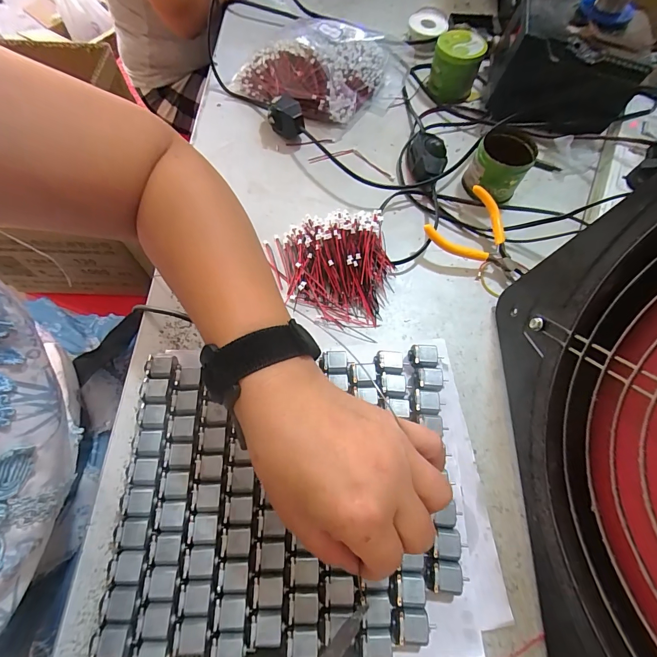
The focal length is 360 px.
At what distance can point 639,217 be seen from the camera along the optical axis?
211 mm

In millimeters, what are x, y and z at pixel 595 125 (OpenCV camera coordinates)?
(310, -235, 415)

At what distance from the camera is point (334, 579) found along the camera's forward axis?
23.7cm

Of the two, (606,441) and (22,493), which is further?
(606,441)

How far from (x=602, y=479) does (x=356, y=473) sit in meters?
0.152

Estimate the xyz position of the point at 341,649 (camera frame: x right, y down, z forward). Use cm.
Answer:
(0.7, 17.9, 20.0)

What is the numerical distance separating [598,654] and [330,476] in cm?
19.8

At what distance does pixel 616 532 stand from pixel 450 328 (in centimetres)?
18.0

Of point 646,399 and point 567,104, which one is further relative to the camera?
point 567,104

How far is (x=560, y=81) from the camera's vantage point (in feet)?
1.285

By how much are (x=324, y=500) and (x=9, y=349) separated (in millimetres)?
172

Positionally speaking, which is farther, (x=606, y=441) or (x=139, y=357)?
(x=139, y=357)

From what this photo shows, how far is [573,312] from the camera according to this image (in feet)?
0.816

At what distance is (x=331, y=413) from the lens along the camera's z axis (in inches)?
7.48

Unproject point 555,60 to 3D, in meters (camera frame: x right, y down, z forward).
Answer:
(0.240, -0.283, 0.378)

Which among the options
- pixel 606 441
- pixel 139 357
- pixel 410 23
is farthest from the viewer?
pixel 410 23

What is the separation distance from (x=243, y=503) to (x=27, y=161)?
23.9 cm

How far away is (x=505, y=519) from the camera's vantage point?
0.268 meters

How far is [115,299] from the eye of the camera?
0.684 m

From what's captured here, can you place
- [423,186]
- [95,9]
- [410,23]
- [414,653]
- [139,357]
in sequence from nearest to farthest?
1. [414,653]
2. [139,357]
3. [423,186]
4. [410,23]
5. [95,9]

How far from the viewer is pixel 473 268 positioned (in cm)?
35.7

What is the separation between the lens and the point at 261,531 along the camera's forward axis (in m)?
0.247

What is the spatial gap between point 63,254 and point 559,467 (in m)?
0.671
